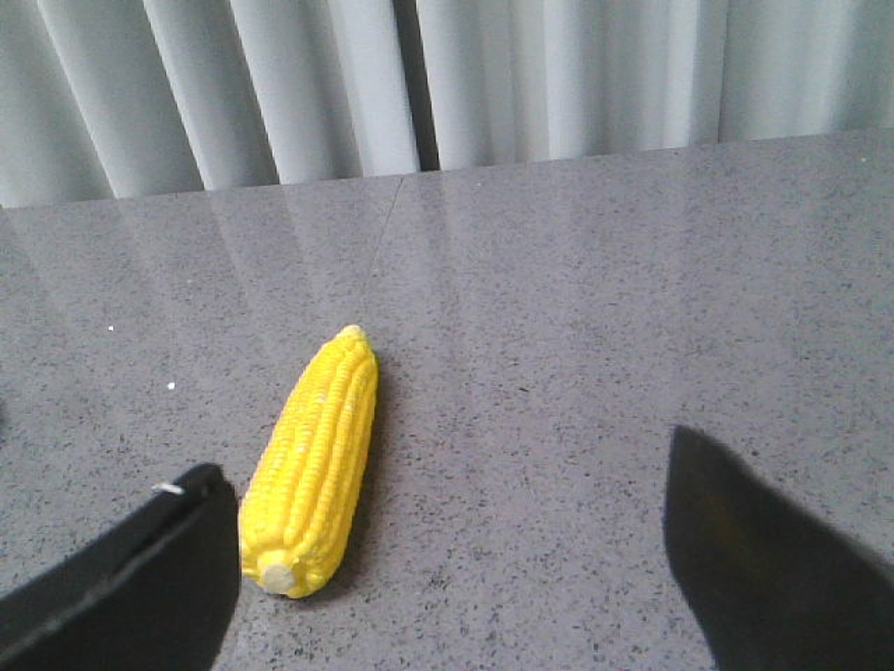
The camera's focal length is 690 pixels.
- Forward gap along the tool axis between gripper tips and the corn at (296, 513)? Reply in plain English.
- 14.2 cm ahead.
- I need to line up with the corn at (296, 513). How far sideways? Reply in plain English.
- About 6.5 cm left, I think.
